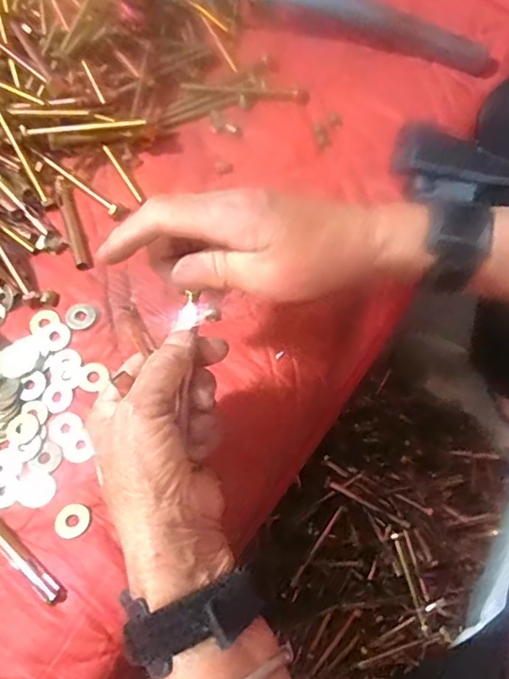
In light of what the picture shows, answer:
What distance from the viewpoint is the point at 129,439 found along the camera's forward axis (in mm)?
285

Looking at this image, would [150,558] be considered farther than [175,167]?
No

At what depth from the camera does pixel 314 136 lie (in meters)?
0.513

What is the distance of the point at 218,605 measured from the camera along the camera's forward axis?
0.869 ft

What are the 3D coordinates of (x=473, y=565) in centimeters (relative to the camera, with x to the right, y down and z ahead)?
(25.1, 25.9, 64.7)

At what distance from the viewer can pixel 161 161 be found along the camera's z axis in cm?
51.0

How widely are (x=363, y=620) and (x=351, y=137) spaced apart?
501 millimetres

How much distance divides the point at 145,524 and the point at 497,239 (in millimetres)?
233

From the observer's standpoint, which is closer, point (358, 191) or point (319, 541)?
point (358, 191)

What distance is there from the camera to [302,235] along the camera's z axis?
0.306 m

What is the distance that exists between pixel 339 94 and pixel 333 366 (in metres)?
0.244

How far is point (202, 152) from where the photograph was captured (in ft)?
1.687

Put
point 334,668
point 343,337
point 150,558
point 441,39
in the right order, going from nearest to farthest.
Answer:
1. point 150,558
2. point 343,337
3. point 441,39
4. point 334,668

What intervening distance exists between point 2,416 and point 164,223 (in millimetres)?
197

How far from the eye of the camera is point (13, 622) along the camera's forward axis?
346 millimetres

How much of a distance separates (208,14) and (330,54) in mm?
122

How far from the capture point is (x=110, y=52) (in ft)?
1.738

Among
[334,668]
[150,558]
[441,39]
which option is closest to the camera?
[150,558]

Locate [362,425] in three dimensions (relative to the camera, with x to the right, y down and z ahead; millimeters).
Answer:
(140, 112, 748)

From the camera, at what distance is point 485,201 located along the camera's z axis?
1.095ft

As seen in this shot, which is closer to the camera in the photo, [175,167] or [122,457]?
[122,457]

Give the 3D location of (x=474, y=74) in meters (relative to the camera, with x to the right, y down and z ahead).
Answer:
(0.201, -0.240, 0.534)

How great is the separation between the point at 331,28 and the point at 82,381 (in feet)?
1.284
